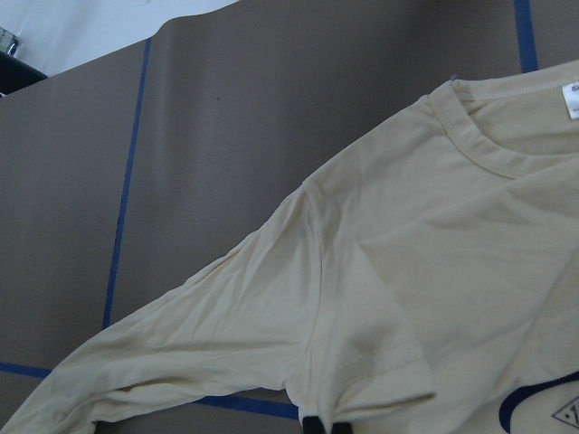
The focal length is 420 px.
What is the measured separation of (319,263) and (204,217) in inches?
5.24

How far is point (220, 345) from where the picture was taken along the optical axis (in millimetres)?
355

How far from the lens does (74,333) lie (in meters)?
0.448

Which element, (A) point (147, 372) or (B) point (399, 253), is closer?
(B) point (399, 253)

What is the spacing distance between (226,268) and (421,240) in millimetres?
170

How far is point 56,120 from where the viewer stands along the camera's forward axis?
577 mm

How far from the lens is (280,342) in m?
0.329

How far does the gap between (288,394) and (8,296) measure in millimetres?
414

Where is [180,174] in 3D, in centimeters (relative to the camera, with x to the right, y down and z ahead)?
(-11.4, -4.3, 43.2)

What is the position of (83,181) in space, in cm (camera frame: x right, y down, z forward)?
(-25.3, -4.2, 51.1)

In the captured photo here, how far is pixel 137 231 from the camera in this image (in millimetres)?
441

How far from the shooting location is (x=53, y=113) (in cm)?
58.6

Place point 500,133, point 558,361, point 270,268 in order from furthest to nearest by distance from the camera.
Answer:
point 270,268, point 500,133, point 558,361

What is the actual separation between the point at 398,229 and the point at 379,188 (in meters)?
0.036

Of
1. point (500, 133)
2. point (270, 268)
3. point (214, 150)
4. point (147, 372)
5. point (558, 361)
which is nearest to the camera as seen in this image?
point (558, 361)

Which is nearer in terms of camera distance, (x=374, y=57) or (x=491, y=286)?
(x=491, y=286)

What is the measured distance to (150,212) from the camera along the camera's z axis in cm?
43.9

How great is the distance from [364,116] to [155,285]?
0.832 ft

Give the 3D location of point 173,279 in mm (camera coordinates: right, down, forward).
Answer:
(-112, 61, 401)

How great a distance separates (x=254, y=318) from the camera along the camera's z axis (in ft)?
1.134

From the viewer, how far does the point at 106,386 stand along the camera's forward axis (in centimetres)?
39.0

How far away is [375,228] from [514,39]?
0.169 metres

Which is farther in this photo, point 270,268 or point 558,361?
point 270,268
